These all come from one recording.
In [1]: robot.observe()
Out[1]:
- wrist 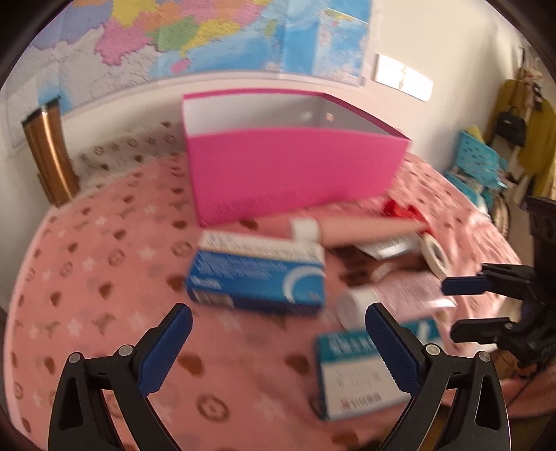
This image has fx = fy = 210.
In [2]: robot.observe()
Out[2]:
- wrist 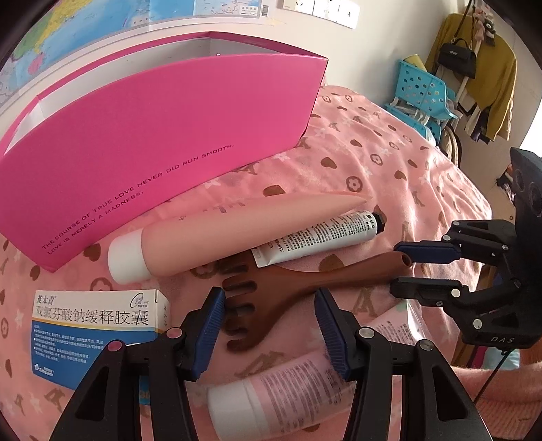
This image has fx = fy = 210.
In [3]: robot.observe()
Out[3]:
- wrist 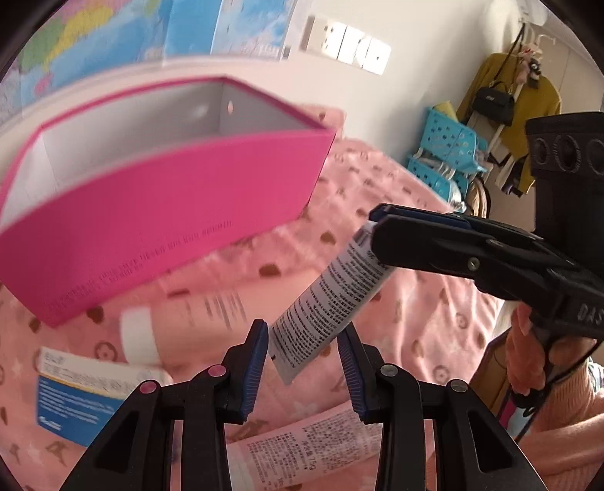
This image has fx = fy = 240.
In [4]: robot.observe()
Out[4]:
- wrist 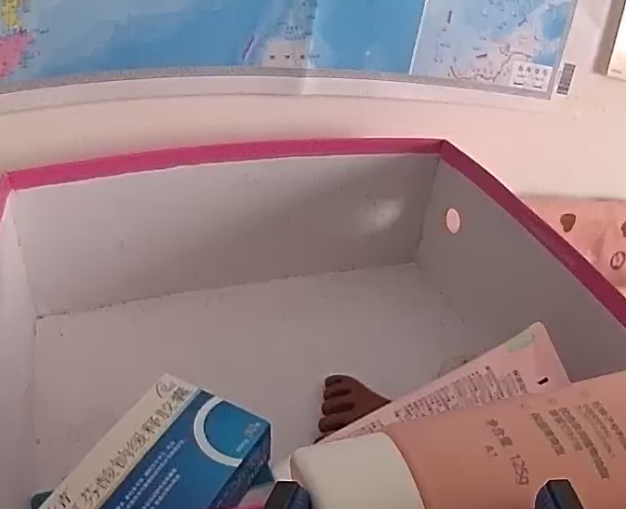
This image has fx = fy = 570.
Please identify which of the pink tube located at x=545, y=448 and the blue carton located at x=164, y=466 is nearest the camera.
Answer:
The pink tube.
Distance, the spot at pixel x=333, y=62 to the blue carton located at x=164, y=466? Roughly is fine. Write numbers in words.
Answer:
Two hundred seventy-six millimetres.
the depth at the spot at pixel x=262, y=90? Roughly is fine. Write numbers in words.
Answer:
Three hundred seventy-five millimetres.
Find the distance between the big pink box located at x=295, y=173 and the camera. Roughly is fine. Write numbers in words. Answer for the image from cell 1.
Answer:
Two hundred fifteen millimetres.
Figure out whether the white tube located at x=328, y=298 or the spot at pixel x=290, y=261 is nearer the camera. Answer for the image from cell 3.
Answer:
The white tube located at x=328, y=298.
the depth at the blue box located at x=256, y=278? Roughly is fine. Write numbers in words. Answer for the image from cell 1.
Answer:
One hundred fifty-nine millimetres.
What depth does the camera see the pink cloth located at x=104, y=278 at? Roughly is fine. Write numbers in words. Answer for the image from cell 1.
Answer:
One hundred sixty-two millimetres.
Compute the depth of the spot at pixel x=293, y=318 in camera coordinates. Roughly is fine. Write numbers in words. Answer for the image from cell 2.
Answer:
One hundred seventeen millimetres.
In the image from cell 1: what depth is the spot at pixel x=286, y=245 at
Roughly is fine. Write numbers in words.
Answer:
One hundred eighty-five millimetres.
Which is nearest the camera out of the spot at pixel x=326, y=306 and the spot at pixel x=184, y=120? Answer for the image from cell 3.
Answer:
The spot at pixel x=326, y=306.
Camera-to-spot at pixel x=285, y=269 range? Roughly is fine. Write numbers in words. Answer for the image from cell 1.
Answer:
One hundred sixty-seven millimetres.
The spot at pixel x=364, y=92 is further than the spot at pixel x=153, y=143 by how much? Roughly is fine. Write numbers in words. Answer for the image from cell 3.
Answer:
Two hundred fourteen millimetres.
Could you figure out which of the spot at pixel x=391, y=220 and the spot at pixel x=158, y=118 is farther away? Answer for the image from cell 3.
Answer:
The spot at pixel x=158, y=118.
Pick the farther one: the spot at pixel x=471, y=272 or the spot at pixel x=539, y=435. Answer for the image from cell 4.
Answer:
The spot at pixel x=471, y=272.
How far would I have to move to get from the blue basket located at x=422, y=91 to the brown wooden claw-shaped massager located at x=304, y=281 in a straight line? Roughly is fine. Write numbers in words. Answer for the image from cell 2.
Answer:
Eight hundred eighty-one millimetres.
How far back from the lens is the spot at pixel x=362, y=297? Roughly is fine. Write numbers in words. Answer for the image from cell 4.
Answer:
Four hundred three millimetres.
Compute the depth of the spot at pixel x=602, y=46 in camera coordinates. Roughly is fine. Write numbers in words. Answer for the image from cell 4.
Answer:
Four hundred twenty-one millimetres.
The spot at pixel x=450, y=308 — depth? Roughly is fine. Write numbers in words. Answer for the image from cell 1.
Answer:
One hundred seventy-four millimetres.
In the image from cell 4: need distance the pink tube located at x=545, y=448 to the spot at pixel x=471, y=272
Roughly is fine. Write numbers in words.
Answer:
Two hundred fifty-nine millimetres.
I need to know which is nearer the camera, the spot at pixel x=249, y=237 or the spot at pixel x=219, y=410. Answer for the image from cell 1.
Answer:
The spot at pixel x=219, y=410.
